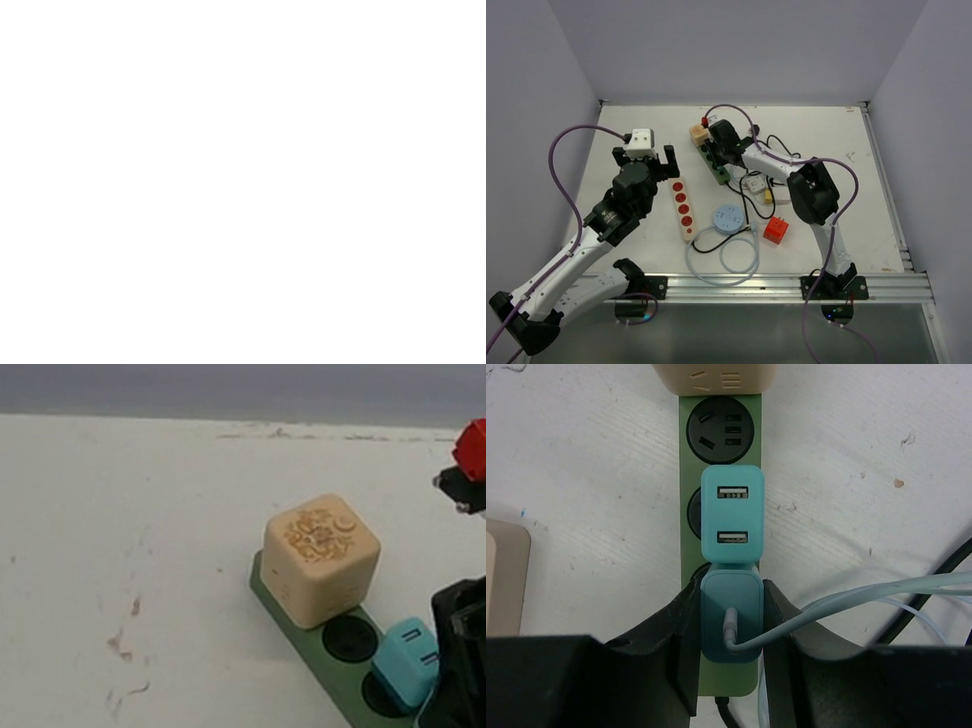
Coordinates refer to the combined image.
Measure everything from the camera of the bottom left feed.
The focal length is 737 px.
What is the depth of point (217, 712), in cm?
47.9
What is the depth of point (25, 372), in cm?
63.6
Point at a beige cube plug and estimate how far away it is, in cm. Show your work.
Position in the image: (321, 556)
Edge pixels: (286, 510), (352, 609)
Apparent span = √((352 - 286)² + (609 - 510)²) = 119 px
Physical span ≈ 7.8 cm
Distance = focal length · physical span / apparent span = 737 · 7.8 / 119 = 48.3 cm
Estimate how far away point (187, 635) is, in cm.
51.1
